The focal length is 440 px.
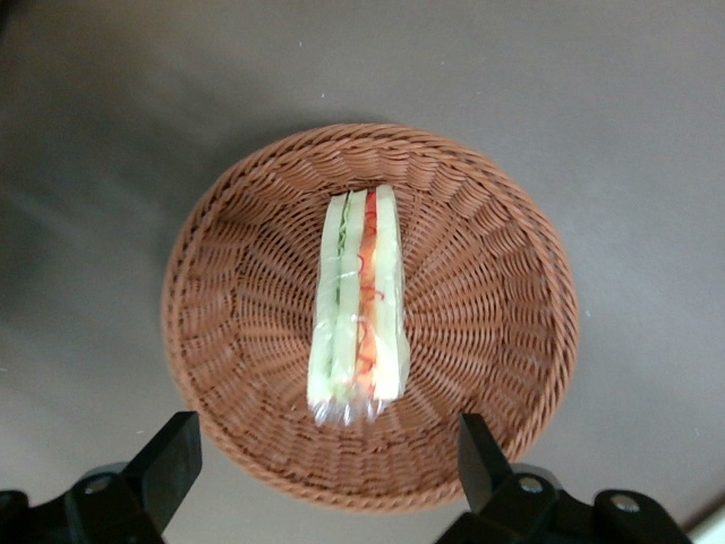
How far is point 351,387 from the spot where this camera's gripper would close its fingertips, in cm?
7.4

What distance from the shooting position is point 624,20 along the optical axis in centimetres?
29.4

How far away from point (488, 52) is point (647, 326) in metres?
0.245

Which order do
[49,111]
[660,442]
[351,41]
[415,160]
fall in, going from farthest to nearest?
[660,442]
[49,111]
[351,41]
[415,160]

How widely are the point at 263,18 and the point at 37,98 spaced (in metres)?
0.183

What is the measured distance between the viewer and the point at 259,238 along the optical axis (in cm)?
33.9

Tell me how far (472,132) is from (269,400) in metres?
0.269

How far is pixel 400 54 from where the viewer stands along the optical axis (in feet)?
1.012

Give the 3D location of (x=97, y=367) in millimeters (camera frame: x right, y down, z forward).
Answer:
(-238, 80, 388)

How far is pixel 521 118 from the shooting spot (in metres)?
0.314

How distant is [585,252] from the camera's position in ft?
1.104

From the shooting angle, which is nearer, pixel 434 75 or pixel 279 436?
pixel 434 75

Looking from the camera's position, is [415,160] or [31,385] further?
[31,385]

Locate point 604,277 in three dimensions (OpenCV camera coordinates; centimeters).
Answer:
(18.6, -0.1, 34.1)

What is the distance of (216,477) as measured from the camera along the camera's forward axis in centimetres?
41.1

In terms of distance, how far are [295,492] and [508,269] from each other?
239 millimetres

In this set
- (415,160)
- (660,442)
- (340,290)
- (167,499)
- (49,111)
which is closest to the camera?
(167,499)

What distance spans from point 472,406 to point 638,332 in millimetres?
145

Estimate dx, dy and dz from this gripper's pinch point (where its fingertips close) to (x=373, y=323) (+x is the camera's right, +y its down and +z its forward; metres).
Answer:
(0.017, -0.026, 0.089)

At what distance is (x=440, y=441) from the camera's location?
1.179 feet

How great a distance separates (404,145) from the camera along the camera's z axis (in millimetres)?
270

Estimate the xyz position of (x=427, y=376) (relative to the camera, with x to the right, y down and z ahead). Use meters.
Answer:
(0.050, 0.080, 0.355)

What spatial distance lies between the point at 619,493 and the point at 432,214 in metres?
0.245

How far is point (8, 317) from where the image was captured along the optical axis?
38.0cm

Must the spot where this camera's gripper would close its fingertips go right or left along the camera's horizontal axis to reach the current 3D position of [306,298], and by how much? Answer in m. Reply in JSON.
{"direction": "left", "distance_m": 0.034}

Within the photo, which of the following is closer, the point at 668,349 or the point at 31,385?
the point at 668,349

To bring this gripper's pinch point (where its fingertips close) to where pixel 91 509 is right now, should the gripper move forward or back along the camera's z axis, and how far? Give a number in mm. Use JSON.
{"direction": "back", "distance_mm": 67}
